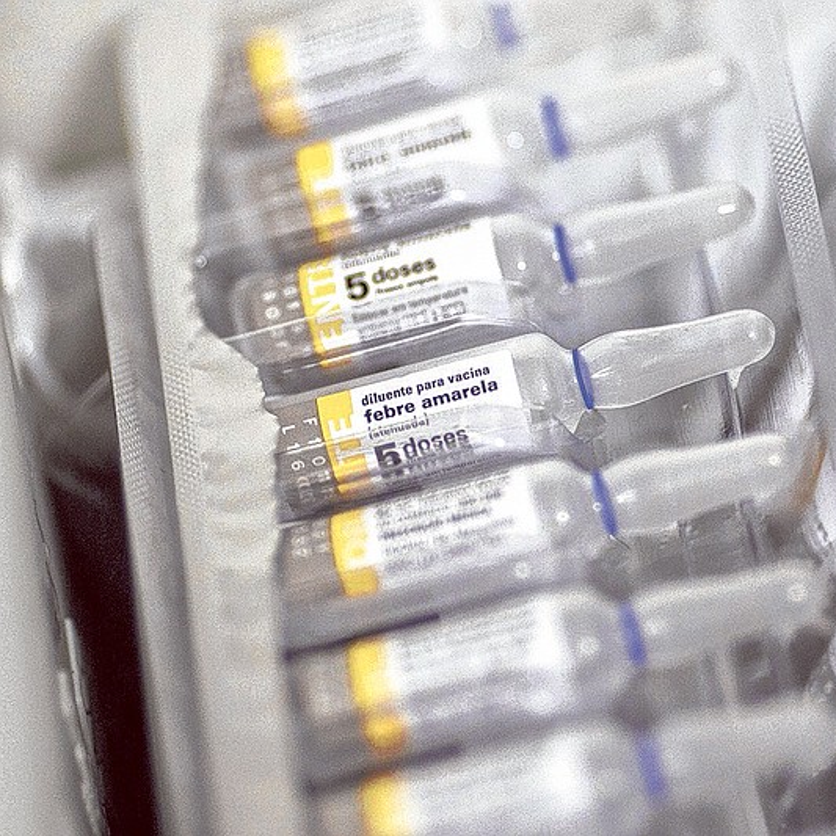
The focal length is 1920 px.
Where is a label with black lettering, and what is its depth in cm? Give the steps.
Location: (441, 537)
Opposite edges: (333, 556), (538, 518)
Size in pixels = √((538 - 333)² + (556 - 518)²) = 208 px
Real size ≈ 2.5 cm
Depth = focal length × real size / size in pixels = 1920 × 2.5 / 208 = 23.1 cm
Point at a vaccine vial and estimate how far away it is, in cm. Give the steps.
Location: (526, 661)
Opposite edges: (305, 717), (822, 585)
Size in pixels = √((822 - 305)² + (717 - 585)²) = 534 px
Real size ≈ 6.1 cm
Depth = focal length × real size / size in pixels = 1920 × 6.1 / 534 = 21.9 cm
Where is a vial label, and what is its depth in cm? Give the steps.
Location: (493, 792)
Opposite edges: (361, 811), (603, 783)
Size in pixels = √((603 - 361)² + (811 - 783)²) = 244 px
Real size ≈ 2.7 cm
Depth = focal length × real size / size in pixels = 1920 × 2.7 / 244 = 21.2 cm
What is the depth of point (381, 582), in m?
0.23
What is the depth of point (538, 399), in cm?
24.1
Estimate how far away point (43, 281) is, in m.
0.28
